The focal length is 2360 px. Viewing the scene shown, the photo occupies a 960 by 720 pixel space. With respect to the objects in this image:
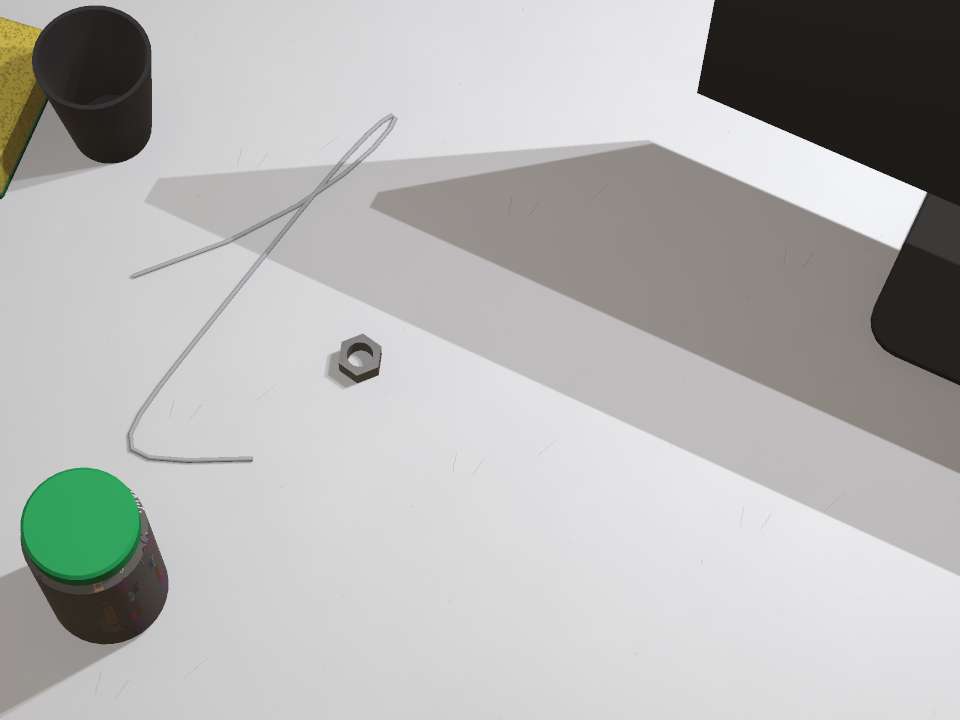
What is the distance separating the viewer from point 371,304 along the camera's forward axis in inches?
60.77

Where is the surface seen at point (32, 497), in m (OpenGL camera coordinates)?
(-0.256, -0.079, -1.353)

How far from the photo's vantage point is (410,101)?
1.60m

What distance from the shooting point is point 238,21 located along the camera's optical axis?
63.97 inches

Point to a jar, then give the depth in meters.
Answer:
(94,555), 1.340 meters

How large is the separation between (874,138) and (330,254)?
36.1 centimetres

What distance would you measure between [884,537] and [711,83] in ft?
1.01

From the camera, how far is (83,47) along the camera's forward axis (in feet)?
5.08

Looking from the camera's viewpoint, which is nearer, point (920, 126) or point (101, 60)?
point (920, 126)

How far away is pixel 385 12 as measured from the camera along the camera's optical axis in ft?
5.34

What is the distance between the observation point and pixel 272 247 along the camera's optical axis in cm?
155.6

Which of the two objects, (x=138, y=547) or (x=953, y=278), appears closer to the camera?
(x=138, y=547)

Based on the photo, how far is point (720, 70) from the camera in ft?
4.88

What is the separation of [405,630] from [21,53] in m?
0.47

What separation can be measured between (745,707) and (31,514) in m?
0.45

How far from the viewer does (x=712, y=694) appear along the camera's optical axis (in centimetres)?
144.5

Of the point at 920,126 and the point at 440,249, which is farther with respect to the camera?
the point at 440,249

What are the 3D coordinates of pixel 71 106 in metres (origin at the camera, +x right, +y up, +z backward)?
(-0.258, 0.160, -1.490)
